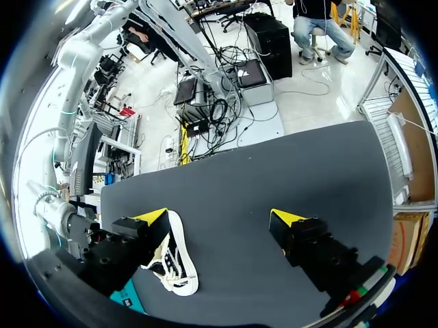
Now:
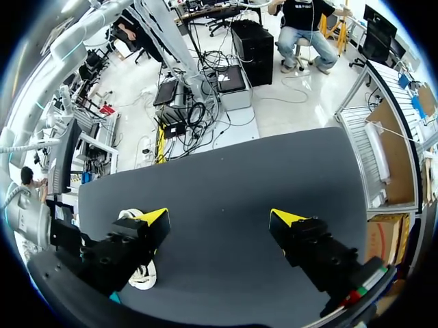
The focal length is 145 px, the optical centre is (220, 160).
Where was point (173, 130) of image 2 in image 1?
[196, 128]
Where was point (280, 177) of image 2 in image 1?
[309, 176]
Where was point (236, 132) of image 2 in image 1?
[260, 127]
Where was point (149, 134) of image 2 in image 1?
[172, 134]
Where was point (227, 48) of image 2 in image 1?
[243, 42]
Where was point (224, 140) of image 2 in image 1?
[248, 136]
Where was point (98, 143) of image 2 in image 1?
[120, 145]
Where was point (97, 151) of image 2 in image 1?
[119, 152]
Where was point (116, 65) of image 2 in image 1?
[132, 68]
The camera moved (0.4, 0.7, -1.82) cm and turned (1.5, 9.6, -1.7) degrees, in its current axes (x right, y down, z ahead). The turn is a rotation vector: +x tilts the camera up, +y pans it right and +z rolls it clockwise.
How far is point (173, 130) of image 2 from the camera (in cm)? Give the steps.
Same point in image 1: (196, 128)
Lens distortion: small
With the camera's turn undone = (196, 128) rotated by (-1.5, -9.6, 1.7) degrees = (171, 130)
Shift in x = 171 - 173 = -2 px, too small to triangulate
Depth: about 120.9 cm
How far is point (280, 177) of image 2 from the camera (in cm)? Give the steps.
Same point in image 1: (309, 176)
Lens distortion: too large to triangulate
Depth: about 30.6 cm
